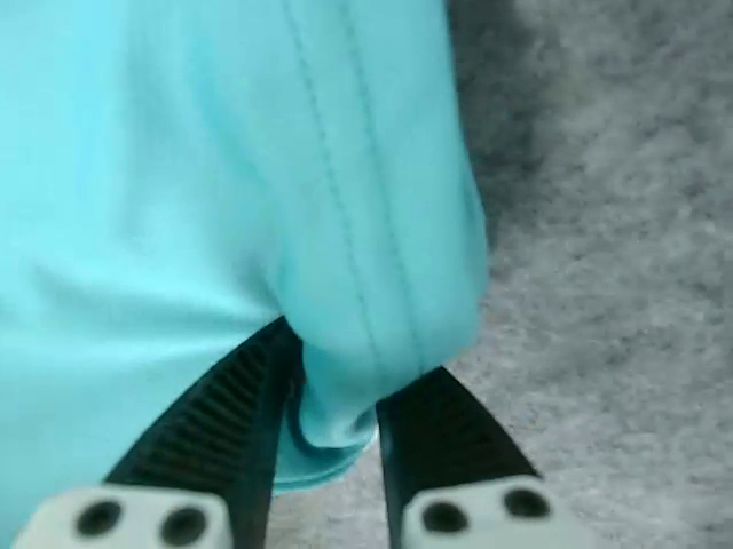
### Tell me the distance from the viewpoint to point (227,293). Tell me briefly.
5.3 in from the camera.

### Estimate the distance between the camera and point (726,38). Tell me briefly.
Looks like 3.6 in.

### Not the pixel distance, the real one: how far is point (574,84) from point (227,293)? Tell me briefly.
Around 3.7 in.

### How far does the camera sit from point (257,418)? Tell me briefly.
3.8 in.

